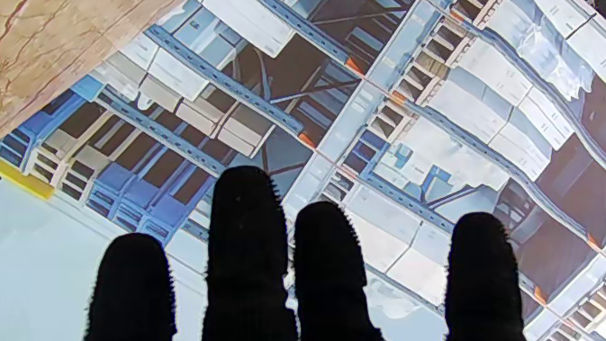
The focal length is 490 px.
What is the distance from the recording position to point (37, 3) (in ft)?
1.185

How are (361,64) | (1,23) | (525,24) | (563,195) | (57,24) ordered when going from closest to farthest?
(1,23) → (57,24) → (361,64) → (563,195) → (525,24)

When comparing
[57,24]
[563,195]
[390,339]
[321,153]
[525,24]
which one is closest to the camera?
[57,24]

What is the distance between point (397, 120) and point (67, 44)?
1.250 feet

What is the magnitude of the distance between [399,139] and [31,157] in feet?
1.324

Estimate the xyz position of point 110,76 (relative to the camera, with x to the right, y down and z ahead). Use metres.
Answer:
(-0.196, -0.095, 0.539)

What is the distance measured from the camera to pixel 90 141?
0.501 m

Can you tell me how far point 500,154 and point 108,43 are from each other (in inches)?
19.88

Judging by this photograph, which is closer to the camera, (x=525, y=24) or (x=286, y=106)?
(x=286, y=106)

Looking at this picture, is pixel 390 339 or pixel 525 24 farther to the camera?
pixel 525 24

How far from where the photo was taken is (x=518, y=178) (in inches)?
26.22

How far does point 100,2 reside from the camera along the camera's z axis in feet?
1.427

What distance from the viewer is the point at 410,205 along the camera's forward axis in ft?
1.925

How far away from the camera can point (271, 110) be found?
58.8cm

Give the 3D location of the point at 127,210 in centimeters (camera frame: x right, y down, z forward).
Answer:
(-16.4, 3.9, 48.0)

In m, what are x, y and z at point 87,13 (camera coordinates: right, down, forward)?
(-0.173, -0.126, 0.430)

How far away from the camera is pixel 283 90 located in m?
0.607

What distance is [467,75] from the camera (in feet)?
2.405

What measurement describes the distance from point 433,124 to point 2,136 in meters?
0.485

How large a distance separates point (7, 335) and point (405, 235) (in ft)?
1.305

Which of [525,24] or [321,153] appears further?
[525,24]

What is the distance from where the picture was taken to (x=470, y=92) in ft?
2.356

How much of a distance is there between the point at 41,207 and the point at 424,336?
1.323ft
